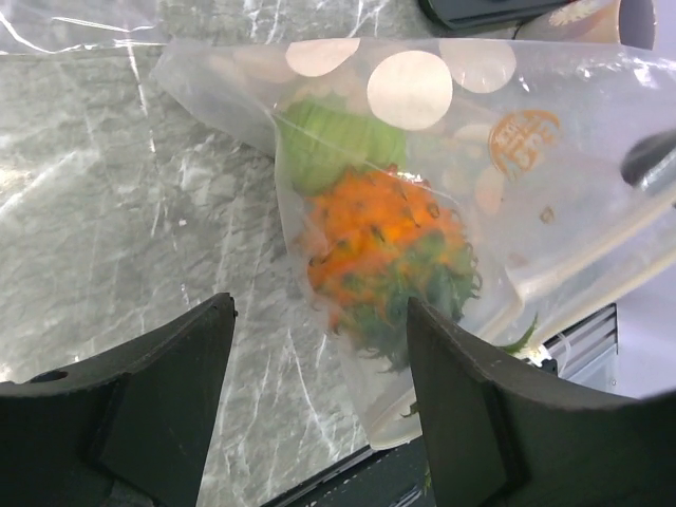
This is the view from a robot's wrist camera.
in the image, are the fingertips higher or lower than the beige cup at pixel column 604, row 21 Lower.
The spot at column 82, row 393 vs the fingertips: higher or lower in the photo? Lower.
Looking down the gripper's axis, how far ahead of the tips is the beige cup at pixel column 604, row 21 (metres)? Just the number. 0.35
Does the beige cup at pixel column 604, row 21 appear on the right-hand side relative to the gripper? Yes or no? Yes.
